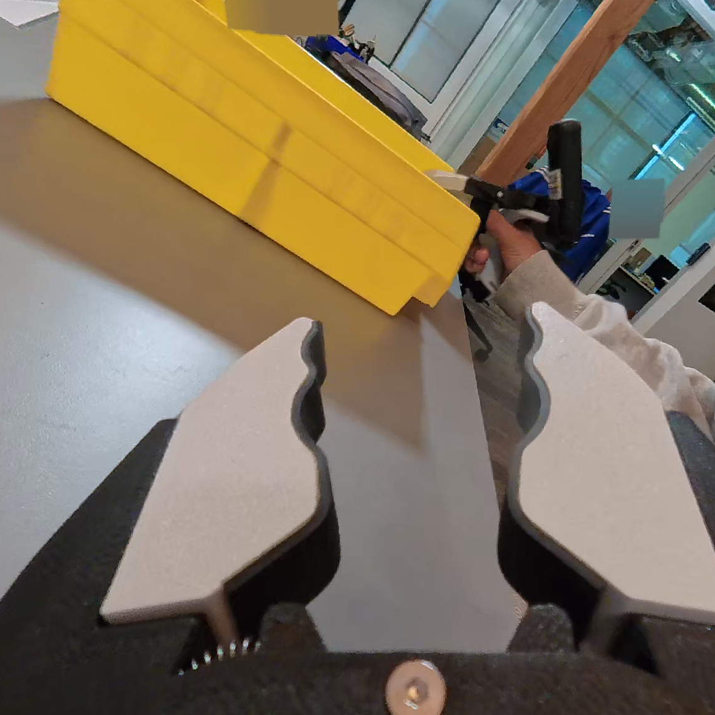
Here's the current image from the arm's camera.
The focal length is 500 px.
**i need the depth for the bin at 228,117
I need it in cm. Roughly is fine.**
About 33 cm

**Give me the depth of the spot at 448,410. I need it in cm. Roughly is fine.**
About 33 cm

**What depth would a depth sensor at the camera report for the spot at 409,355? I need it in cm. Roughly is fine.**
About 36 cm

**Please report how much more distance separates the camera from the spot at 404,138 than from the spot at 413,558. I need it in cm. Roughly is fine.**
About 29 cm

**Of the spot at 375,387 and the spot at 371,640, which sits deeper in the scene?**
The spot at 375,387

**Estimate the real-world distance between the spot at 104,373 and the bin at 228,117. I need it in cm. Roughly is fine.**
About 20 cm

